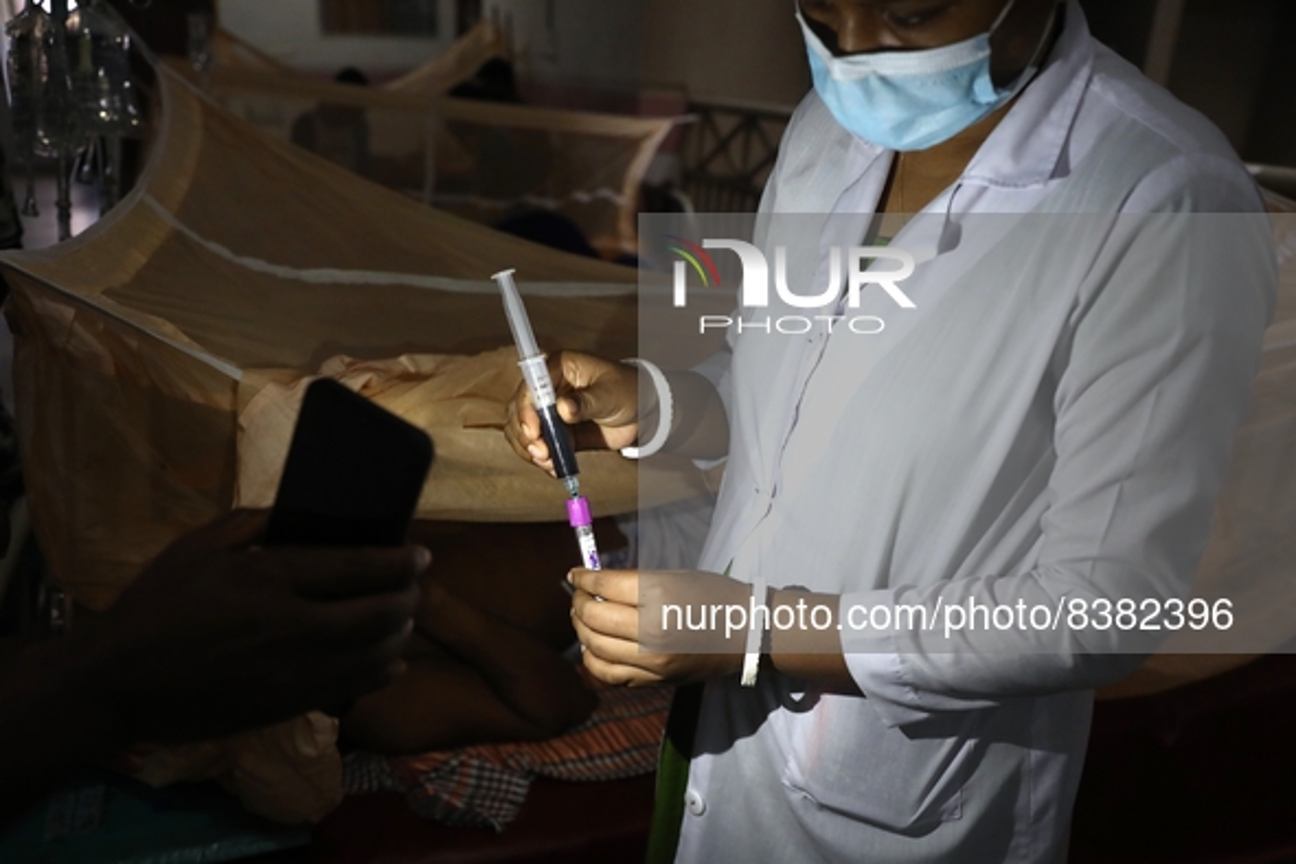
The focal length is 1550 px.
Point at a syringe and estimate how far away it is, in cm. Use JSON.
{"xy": [540, 387], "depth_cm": 112.7}
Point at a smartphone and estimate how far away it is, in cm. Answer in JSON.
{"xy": [349, 474], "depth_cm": 94.1}
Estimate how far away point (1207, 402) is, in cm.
96.7
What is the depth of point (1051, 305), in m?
1.009
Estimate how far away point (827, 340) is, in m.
1.122
